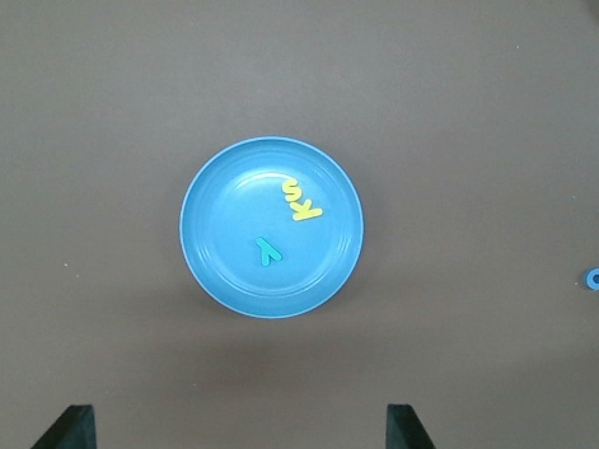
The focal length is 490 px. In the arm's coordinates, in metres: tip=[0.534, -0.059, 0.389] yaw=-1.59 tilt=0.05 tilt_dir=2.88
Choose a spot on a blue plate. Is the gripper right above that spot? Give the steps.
Blue plate: at (271, 220)
Going straight down, the gripper lands at: (268, 237)
Error right in the image ≈ 0.004 m
Error up in the image ≈ 0.019 m
Image right, in the arm's axes = (cos(yaw), sin(yaw)) = (cos(-1.59), sin(-1.59)) = (-0.019, -1.000)
Image up, in the arm's axes = (-sin(yaw), cos(yaw)) = (1.000, -0.019)
Move = error right × image right + error up × image up = 0.004 × (-0.019, -1.000) + 0.019 × (1.000, -0.019) = (0.019, -0.004) m
New position = tip + move = (0.534, -0.059) + (0.019, -0.004) = (0.553, -0.063) m
Length of the move = √(0.019² + (-0.004)²) = 0.019 m
Lined up (within 0.02 m)? 0.019 < 0.02, so yes
